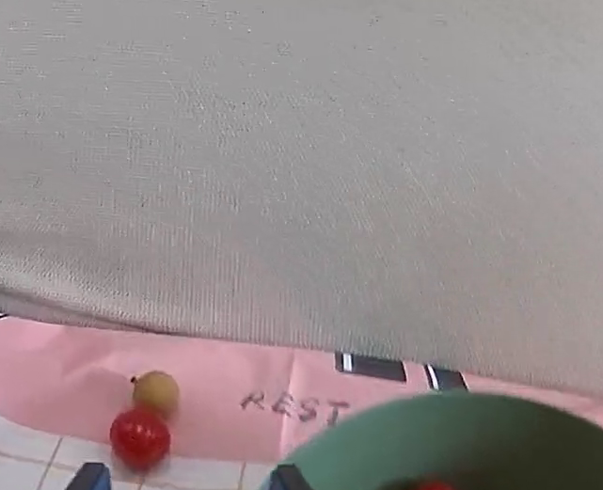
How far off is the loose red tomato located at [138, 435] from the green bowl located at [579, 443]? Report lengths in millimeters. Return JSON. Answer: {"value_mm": 205}
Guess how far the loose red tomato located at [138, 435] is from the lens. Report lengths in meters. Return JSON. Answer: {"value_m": 0.327}
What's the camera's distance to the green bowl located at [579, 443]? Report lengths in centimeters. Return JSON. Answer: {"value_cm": 27.5}
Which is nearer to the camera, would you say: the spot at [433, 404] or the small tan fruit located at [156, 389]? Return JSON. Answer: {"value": "spot at [433, 404]"}
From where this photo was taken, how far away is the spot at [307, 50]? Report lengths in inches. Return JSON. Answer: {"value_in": 16.4}
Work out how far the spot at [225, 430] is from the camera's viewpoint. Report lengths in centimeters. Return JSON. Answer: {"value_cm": 36.0}
